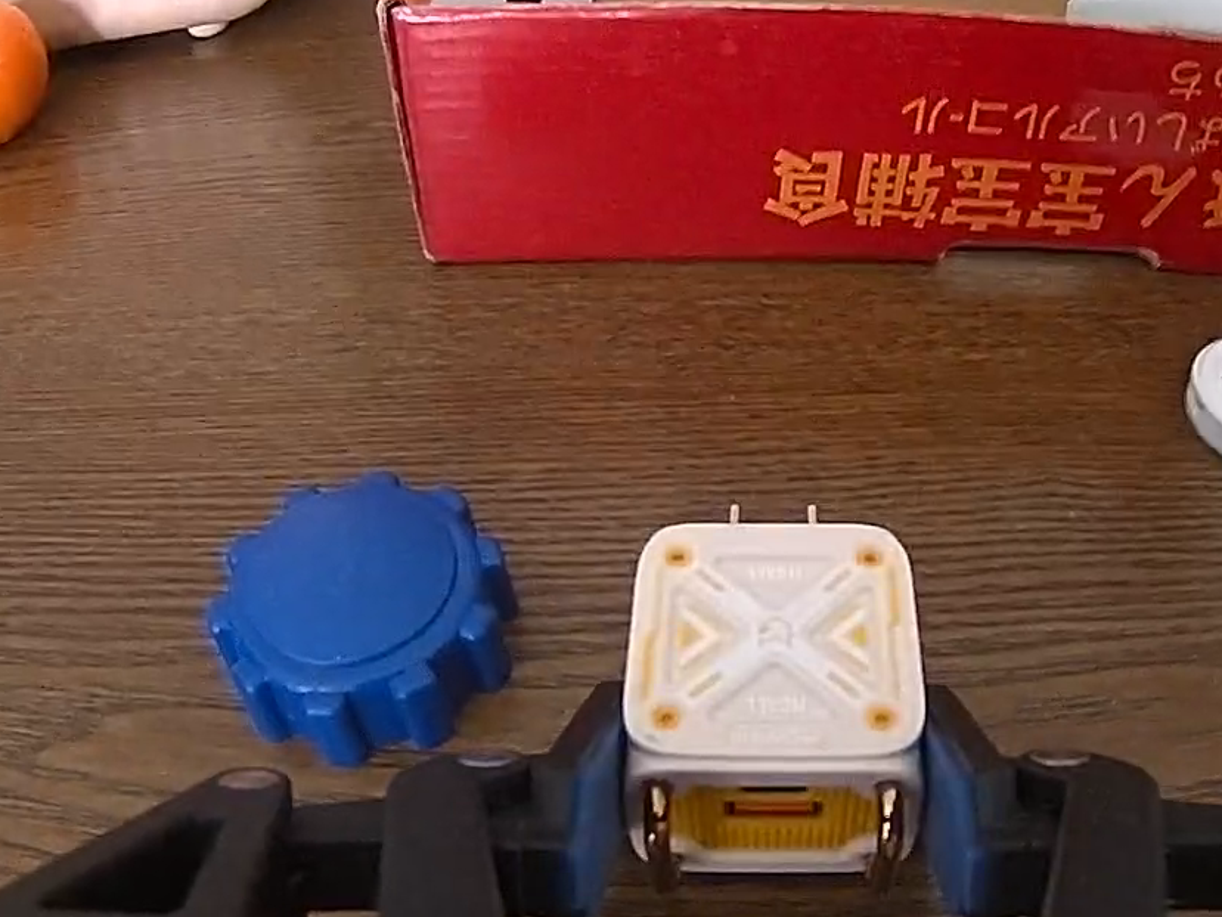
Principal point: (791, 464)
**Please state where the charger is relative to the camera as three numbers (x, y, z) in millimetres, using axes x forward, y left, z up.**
(133, 1, -32)

